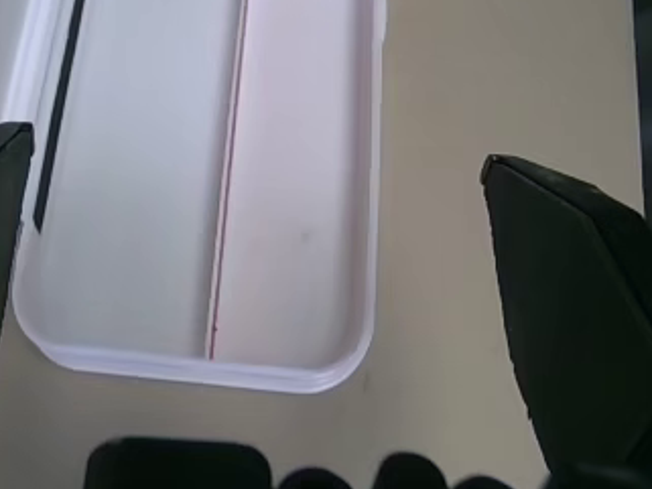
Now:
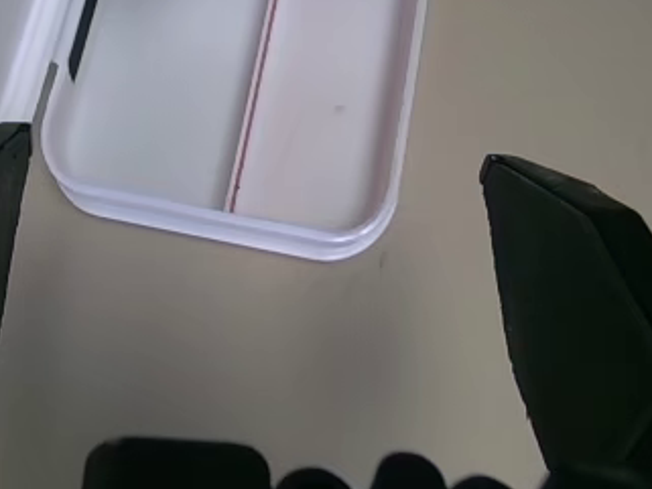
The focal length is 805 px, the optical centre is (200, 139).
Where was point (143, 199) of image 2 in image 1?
[120, 356]
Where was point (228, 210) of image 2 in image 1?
[207, 357]
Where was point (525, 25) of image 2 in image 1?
[476, 135]
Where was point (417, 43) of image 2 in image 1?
[375, 165]
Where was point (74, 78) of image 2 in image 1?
[40, 231]
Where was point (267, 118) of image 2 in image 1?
[236, 256]
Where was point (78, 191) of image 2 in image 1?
[53, 348]
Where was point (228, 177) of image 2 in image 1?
[204, 321]
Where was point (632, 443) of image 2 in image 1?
on the gripper
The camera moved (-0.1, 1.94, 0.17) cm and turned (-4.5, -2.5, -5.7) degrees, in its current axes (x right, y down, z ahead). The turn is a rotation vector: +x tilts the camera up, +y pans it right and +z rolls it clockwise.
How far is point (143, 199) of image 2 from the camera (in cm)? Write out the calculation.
Match in image 1: (120, 356)
Lens distortion: small
With the camera's turn undone = (120, 356) rotated by (4.5, 2.5, 5.7) degrees = (139, 282)
Disparity in y = 282 - 199 = 83 px
Pixels from centre = 282 - 139 = 143 px
Depth = (focal length · move down - pixels from centre · move ahead) / disparity = (805 · 1.94 - 143 · 0.17) / 83 = (1561.7 - 24.31) / 83 = 1537.39 / 83 = 18.5 cm
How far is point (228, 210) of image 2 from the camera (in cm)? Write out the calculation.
Match in image 1: (207, 357)
Lens distortion: small
With the camera's turn undone = (207, 357) rotated by (4.5, 2.5, 5.7) degrees = (223, 292)
Disparity in y = 292 - 210 = 82 px
Pixels from centre = 292 - 139 = 153 px
Depth = (focal length · move down - pixels from centre · move ahead) / disparity = (805 · 1.94 - 153 · 0.17) / 82 = (1561.7 - 26.01) / 82 = 1535.69 / 82 = 18.7 cm
